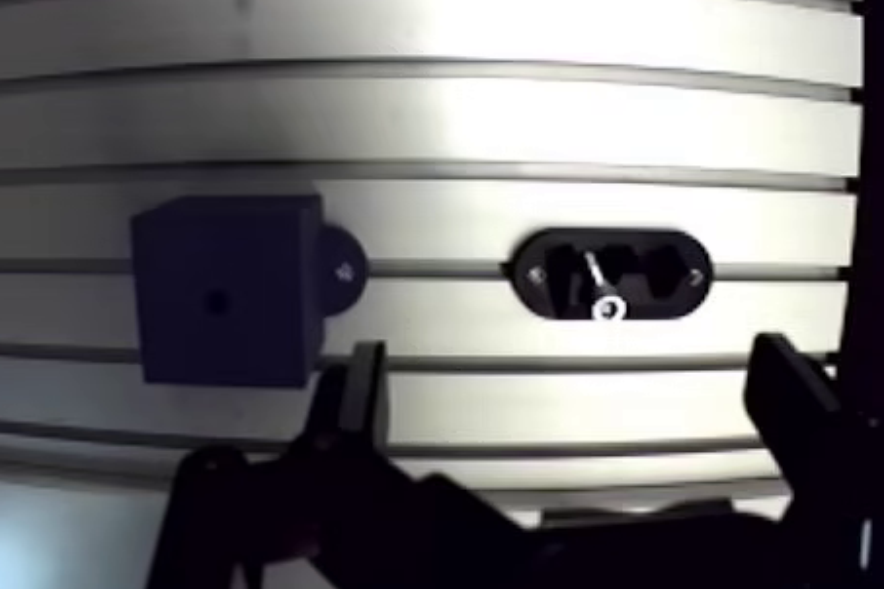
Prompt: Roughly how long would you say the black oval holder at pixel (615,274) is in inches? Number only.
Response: 4.2

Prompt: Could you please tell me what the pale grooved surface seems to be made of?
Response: Metal, possibly aluminium

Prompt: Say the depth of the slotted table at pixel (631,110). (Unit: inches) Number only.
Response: 14.1

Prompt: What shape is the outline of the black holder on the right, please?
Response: A rounded, elongated oval

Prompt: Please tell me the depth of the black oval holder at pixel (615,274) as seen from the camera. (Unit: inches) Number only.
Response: 13.5

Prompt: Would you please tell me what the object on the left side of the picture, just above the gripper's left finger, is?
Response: It is a dark blue block with a small hole in its face.

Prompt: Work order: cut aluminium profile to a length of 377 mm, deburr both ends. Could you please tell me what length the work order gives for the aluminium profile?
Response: The work order gives a length of 377 mm.

